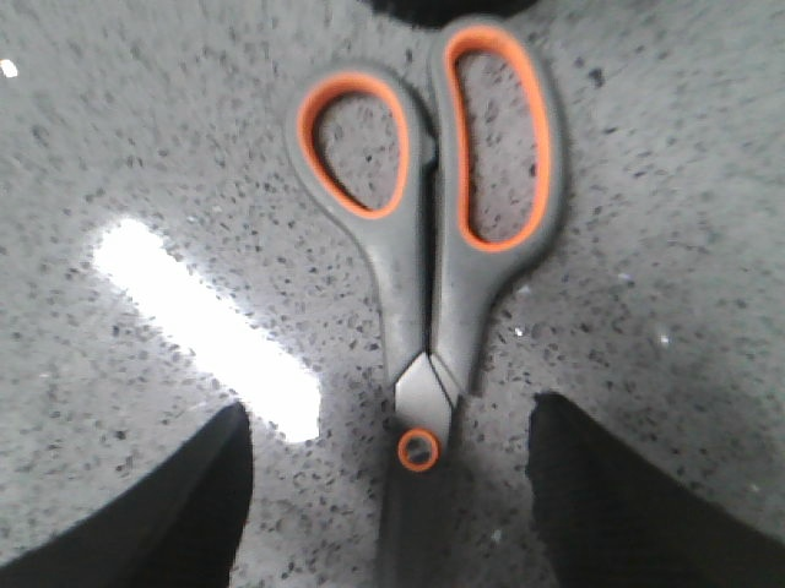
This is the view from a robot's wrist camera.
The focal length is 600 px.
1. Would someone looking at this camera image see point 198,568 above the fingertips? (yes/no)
no
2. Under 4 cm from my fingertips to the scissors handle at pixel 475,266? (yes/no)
no
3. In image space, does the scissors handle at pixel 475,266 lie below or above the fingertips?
above
